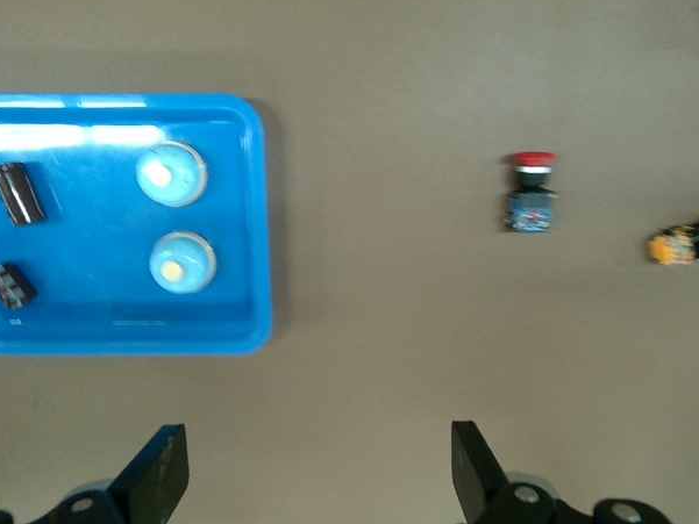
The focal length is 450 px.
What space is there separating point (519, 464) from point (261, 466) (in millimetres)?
320

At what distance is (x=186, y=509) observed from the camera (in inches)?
22.30

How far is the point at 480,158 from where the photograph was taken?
1.512ft

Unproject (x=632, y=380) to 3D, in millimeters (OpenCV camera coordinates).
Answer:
(333, 140, 524)

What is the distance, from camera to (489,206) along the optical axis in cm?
47.3

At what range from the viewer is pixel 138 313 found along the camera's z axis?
1.638ft

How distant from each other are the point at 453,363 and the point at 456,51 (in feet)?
1.087

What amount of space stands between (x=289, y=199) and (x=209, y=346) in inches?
7.06

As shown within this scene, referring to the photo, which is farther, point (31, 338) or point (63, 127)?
point (31, 338)

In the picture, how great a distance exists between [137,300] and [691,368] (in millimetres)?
640

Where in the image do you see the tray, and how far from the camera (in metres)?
(259, 219), 0.445 metres

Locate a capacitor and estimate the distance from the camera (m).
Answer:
(16, 194), 0.439 m

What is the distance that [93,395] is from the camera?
0.526 metres

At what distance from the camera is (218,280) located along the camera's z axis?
0.490m

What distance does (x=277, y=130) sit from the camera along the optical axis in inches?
17.85

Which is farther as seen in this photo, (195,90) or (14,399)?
(14,399)

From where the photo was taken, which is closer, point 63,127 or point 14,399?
point 63,127

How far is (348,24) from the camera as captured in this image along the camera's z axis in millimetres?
430

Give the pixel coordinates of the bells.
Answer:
(172, 173)

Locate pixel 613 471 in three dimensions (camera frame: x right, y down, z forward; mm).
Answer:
(330, 262, 554)
